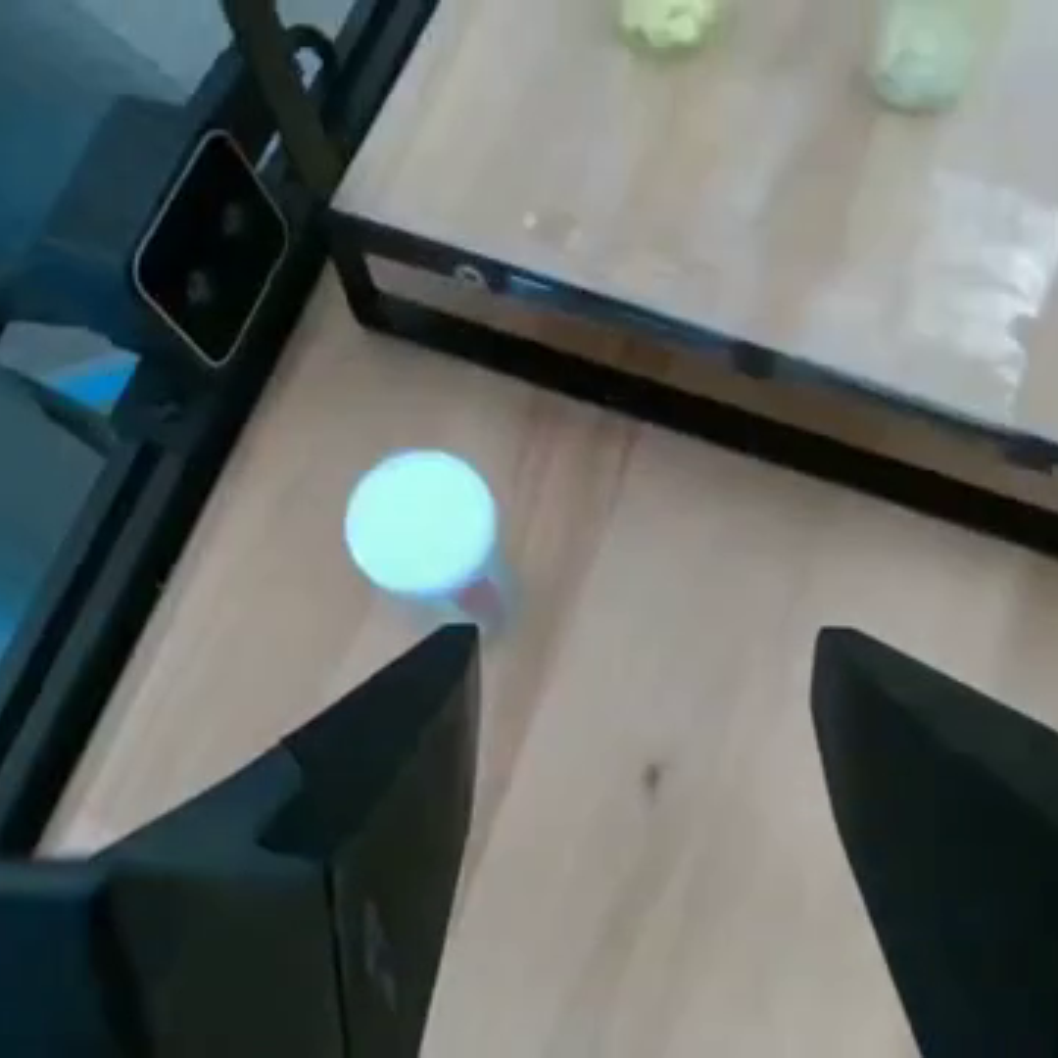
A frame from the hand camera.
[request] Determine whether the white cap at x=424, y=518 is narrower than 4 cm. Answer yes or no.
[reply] yes
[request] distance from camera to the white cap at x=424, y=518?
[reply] Estimated at 6.6 in.
